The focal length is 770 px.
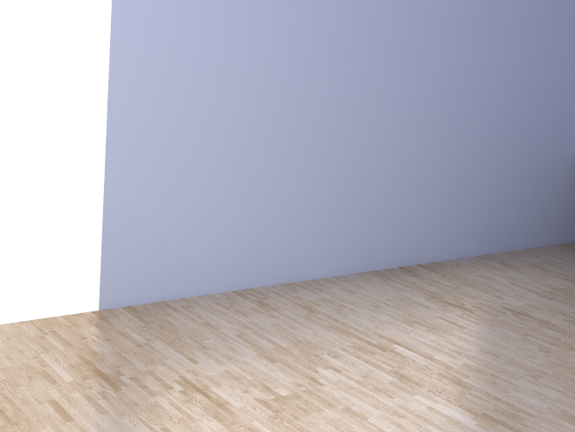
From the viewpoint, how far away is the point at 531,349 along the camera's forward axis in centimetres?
389

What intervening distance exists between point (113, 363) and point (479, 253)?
3.26m

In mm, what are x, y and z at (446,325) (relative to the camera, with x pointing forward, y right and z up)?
(4144, 856, -592)

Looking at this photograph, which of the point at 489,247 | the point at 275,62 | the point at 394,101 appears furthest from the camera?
the point at 489,247

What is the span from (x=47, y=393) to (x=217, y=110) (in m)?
1.73

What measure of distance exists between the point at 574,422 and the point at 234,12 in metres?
2.58

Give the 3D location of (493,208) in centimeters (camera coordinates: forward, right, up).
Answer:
(575, 155, 6)

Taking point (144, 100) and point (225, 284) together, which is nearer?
point (144, 100)

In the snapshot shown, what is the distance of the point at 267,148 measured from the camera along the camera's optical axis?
14.4 feet

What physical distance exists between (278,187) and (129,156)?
946mm

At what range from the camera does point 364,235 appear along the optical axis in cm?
499

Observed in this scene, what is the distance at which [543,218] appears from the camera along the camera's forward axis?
243 inches

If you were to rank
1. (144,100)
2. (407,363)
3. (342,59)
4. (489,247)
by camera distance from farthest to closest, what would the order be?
1. (489,247)
2. (342,59)
3. (144,100)
4. (407,363)

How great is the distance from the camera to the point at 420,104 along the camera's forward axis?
5.04 m

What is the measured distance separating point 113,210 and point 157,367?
3.05 feet

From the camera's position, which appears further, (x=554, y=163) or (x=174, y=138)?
(x=554, y=163)

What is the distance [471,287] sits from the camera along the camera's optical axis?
4910mm

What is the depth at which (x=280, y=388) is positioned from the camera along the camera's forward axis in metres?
3.23

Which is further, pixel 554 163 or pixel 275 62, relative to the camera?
pixel 554 163

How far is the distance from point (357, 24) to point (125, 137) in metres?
1.60

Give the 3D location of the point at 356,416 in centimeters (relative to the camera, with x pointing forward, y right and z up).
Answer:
(302, 27, -78)

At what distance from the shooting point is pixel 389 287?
477 cm

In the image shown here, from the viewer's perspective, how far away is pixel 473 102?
535cm
